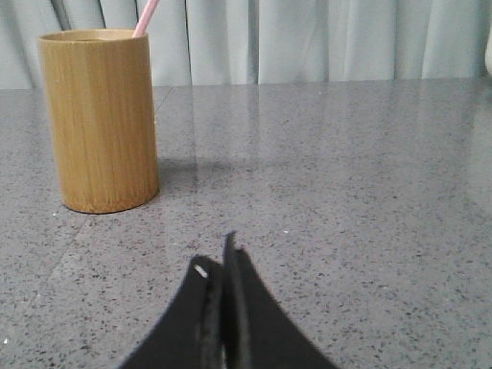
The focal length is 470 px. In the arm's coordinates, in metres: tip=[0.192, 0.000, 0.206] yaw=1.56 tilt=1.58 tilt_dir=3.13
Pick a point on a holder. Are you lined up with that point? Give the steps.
Holder: pixel (101, 120)
Spot straight below the gripper: below the image
Gap right in the image ≈ -0.085 m
Gap up in the image ≈ 0.229 m
Image right, in the arm's axes = (cos(yaw), sin(yaw)) = (cos(1.56), sin(1.56)) = (0.011, 1.000)
Image up, in the arm's axes = (-sin(yaw), cos(yaw)) = (-1.000, 0.011)
Move = gap right × image right + gap up × image up = -0.085 × (0.011, 1.000) + 0.229 × (-1.000, 0.011) = (-0.230, -0.082) m
Target = tip + move = (0.192, 0.000) + (-0.230, -0.082) = (-0.038, -0.082) m
Distance to move = √((-0.230)² + (-0.082)²) = 0.244 m
Lined up (within 0.02 m)? 0.244 ≥ 0.02, so no
